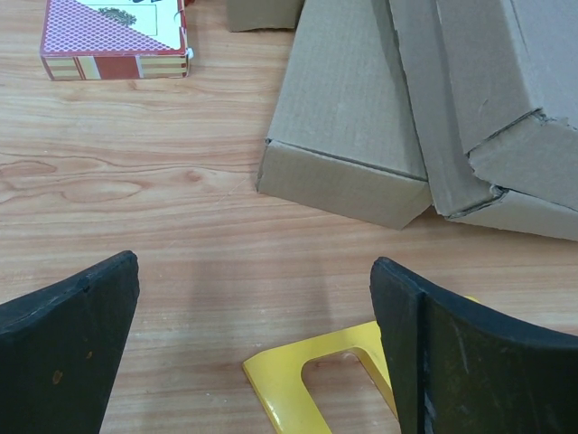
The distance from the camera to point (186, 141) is 24.3 cm.
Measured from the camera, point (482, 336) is 7.3 cm away.
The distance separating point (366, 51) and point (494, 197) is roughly 11.7 cm.
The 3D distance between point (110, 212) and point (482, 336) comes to 19.8 cm.
